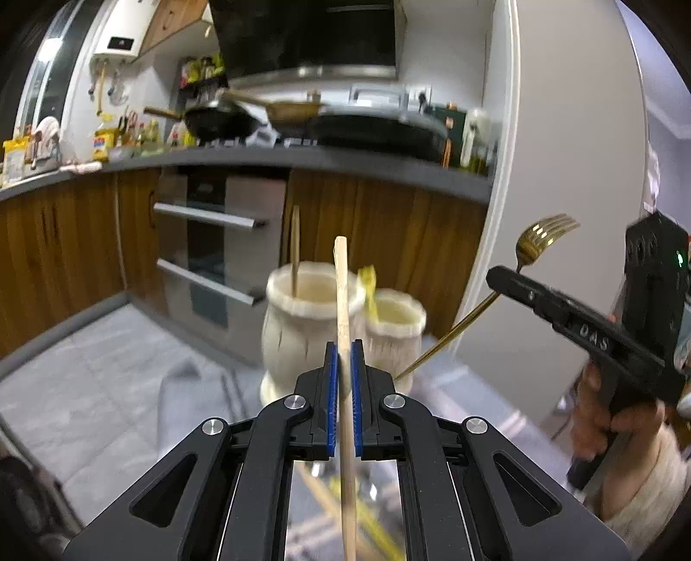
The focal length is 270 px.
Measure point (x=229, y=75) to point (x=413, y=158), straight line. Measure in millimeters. The distance is about 1228 mm.
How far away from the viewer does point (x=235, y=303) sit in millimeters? About 765 mm.
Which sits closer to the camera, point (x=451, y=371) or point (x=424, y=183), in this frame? It's point (x=451, y=371).
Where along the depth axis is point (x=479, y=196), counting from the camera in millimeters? I'd say 416 mm.
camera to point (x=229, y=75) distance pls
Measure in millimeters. Roughly 969 mm from the viewpoint.
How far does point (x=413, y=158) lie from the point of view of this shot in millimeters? 477 mm.
